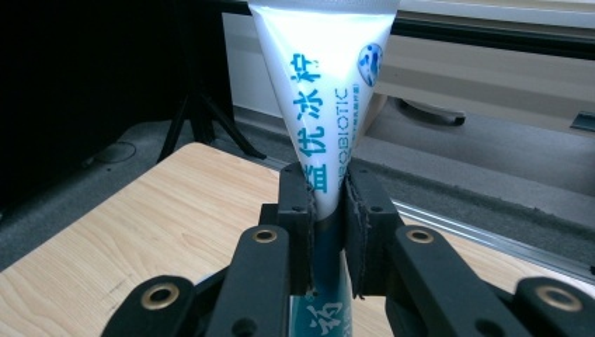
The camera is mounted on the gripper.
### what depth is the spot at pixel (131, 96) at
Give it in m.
Approx. 1.422 m

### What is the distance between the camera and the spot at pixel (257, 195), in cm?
Approx. 48.9 cm

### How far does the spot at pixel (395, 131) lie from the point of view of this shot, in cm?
Approx. 166.2 cm

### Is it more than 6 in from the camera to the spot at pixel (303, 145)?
No

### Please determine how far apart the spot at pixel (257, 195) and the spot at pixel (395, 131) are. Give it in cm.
Approx. 133.9 cm

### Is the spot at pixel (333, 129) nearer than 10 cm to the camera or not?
Yes

